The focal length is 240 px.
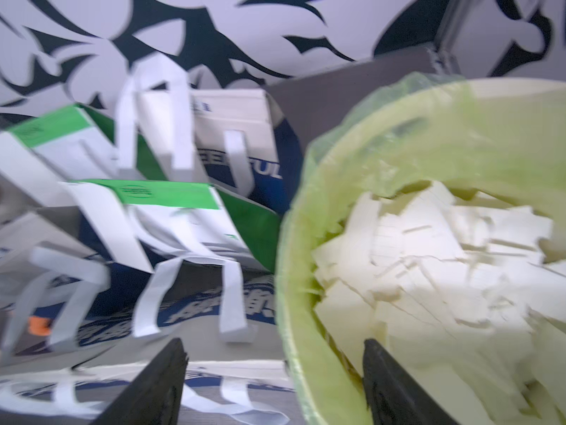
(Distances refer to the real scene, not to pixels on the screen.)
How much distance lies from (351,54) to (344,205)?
1.604ft

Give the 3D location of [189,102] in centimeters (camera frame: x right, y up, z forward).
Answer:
(-10.3, 11.2, 26.1)

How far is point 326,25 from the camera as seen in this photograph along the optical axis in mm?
494

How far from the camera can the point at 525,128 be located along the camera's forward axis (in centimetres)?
16.0

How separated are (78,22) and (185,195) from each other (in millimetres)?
505

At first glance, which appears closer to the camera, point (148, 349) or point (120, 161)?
point (148, 349)

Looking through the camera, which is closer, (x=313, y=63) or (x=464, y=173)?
(x=464, y=173)

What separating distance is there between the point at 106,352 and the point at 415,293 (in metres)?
0.319

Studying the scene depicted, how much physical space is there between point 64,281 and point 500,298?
0.528 metres

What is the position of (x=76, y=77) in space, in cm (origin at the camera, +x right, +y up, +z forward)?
(-49.7, 30.2, 56.7)

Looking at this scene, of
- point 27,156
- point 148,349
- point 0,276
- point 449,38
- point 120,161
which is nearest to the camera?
point 148,349

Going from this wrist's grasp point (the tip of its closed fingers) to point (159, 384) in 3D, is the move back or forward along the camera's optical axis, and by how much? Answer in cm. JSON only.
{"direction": "back", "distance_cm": 2.0}

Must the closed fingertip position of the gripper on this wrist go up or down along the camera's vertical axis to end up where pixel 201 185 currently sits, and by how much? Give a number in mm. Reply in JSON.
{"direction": "up", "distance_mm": 75}

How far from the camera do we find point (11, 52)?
19.89 inches

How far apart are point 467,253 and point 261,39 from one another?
1.732 feet

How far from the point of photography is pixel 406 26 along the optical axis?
0.500 meters

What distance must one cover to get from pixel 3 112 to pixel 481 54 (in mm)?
1177

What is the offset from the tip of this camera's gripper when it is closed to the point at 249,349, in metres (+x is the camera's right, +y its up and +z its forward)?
(-0.030, -0.065, 0.121)

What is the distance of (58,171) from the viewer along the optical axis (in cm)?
38.0

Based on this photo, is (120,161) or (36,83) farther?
(36,83)

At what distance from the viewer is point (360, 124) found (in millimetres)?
173

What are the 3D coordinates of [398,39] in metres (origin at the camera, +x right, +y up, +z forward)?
(0.251, 0.352, 0.523)

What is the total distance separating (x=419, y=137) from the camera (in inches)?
6.79

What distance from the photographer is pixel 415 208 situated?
0.233m

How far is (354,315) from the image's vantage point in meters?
0.233

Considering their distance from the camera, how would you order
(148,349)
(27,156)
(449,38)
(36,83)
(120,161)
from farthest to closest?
(36,83) > (449,38) > (27,156) > (120,161) > (148,349)

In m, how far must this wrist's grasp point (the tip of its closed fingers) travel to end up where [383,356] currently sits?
0.038
